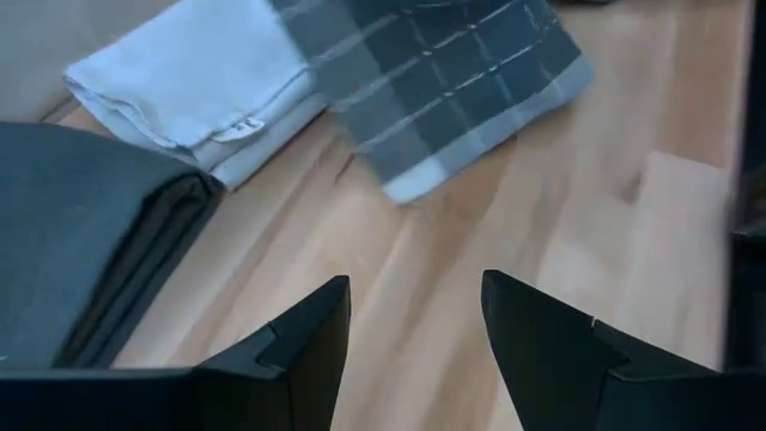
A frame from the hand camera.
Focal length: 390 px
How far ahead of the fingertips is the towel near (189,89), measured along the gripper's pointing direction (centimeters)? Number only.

23.2

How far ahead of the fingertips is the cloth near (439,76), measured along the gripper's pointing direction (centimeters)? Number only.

19.0

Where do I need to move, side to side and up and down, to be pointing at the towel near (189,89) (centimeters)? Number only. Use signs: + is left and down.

[+17.1, -4.8]

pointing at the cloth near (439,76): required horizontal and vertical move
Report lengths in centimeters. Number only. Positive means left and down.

[-2.6, -5.7]

